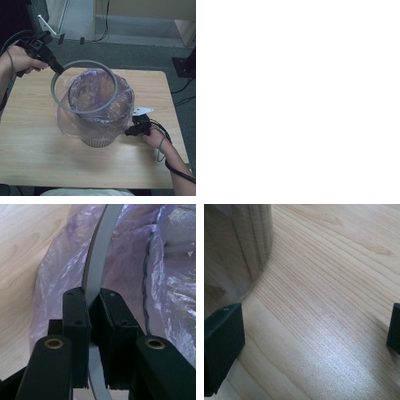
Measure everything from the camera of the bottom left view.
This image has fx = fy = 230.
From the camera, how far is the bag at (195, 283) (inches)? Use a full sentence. The bag at (195, 283) appears at a camera distance of 9.9in.
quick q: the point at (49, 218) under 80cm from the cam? yes
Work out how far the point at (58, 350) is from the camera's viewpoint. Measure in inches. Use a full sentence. The range from the camera to the point at (58, 350) is 2.7in.
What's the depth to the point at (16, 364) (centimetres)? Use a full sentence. In this image, the depth of the point at (16, 364) is roughly 35.1cm.
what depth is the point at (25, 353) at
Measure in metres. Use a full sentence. The point at (25, 353) is at a depth of 0.359m.
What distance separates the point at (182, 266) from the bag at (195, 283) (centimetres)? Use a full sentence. distance from the point at (182, 266) to the bag at (195, 283) is roughly 2.3cm
